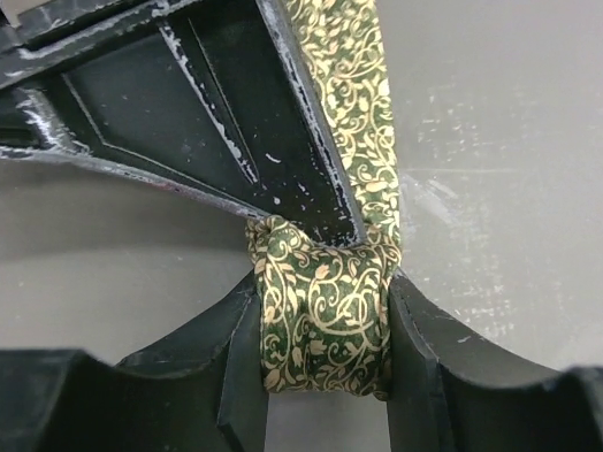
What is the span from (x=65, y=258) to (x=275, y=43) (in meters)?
0.114

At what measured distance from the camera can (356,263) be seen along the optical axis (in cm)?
11.6

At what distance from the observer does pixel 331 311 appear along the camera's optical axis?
0.366 ft

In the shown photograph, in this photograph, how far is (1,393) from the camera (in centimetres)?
3.4

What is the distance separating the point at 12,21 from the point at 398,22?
124mm

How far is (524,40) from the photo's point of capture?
15.9 cm

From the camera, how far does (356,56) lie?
0.128 m

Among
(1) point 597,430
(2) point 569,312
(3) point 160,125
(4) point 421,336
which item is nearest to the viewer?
(1) point 597,430

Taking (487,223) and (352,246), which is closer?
(352,246)

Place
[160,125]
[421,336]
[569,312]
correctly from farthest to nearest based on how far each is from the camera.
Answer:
[569,312] > [160,125] > [421,336]

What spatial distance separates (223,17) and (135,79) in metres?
0.024

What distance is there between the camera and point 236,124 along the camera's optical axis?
0.350ft

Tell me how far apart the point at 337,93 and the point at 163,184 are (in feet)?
0.182

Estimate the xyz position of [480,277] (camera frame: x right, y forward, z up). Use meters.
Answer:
(0.062, 0.152, -0.018)

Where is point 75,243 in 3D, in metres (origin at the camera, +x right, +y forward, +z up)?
(-0.080, 0.163, -0.006)

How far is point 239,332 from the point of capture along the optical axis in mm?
90

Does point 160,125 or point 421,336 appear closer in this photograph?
point 421,336

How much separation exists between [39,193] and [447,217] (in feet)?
0.478

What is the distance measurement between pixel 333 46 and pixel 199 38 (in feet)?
0.152

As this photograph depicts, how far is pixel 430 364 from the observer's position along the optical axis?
0.070 meters

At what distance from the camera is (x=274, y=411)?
0.152 metres

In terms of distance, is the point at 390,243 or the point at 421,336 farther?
the point at 390,243

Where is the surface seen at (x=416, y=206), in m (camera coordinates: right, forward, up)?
(0.040, 0.156, 0.007)
